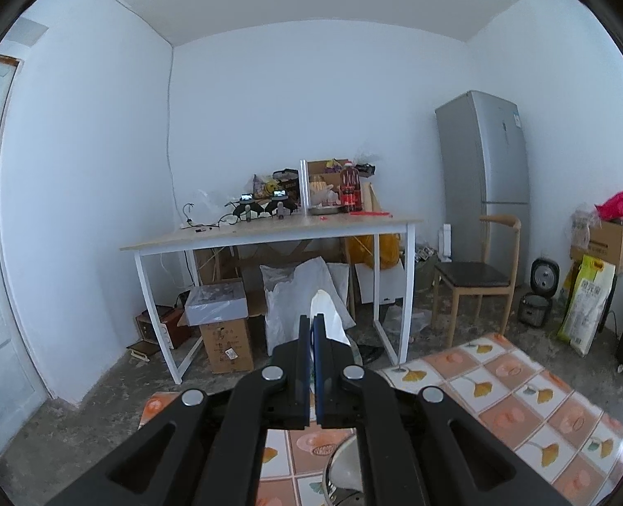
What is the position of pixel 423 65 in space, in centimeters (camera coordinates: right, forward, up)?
(111.2, 180.6, 187.1)

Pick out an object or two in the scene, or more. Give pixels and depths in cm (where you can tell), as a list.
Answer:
- grey fridge (483, 159): 142.7 cm
- wooden chair (475, 273): 108.0 cm
- white plastic spoon (327, 315)
- white-legged desk (274, 232): 85.8 cm

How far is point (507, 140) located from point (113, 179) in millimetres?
2903

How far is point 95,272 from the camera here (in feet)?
3.610

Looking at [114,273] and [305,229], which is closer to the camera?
[305,229]

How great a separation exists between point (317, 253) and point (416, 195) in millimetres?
1049

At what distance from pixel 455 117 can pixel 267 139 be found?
1587 millimetres

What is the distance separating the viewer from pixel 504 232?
155.3cm

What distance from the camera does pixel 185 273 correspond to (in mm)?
2127

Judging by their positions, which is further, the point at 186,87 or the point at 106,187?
the point at 186,87

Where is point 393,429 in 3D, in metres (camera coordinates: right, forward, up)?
(0.021, 0.051, -0.045)

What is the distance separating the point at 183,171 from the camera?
201.0 centimetres

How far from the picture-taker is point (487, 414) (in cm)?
26.7

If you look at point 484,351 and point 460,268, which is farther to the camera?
point 460,268

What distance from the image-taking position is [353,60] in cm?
181.8

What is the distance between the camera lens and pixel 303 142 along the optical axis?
1966 millimetres

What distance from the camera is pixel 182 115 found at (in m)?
1.903

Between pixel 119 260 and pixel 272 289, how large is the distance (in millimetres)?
1088
